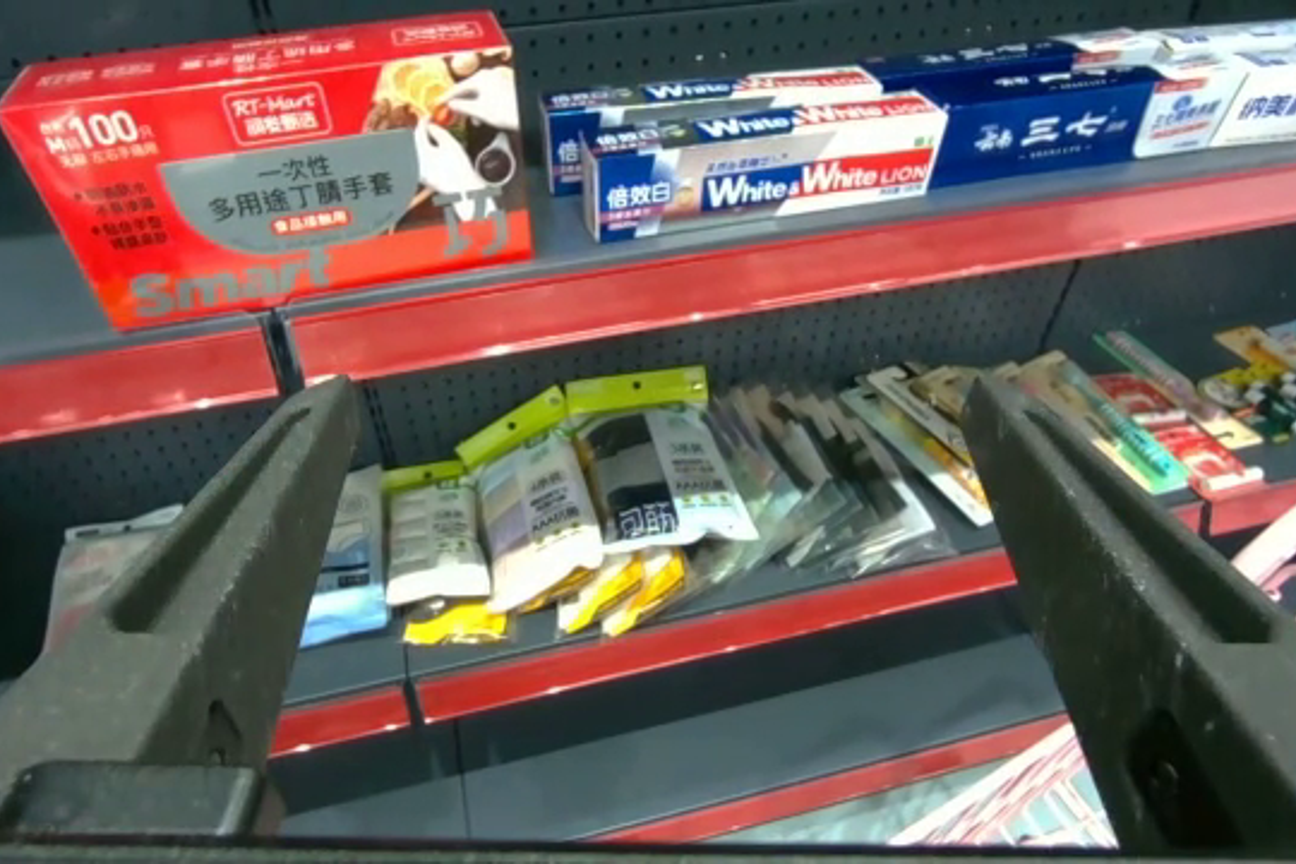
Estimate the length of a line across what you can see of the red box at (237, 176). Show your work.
Physical size ~ 22.7 cm
Edges: (43, 201), (519, 142)
Apparent size = sqrt((519 - 43)**2 + (201 - 142)**2) = 480 px
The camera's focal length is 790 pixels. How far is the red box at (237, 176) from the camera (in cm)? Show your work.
Distance from the camera = focal length * physical size / apparent size = 790 * 22.7 / 480 = 37.4 cm
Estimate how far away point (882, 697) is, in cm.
104.6
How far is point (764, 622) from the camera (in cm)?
74.4
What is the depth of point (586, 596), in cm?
72.5
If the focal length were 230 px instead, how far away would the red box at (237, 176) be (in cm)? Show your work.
Distance from the camera = focal length * physical size / apparent size = 230 * 22.7 / 480 = 10.9 cm
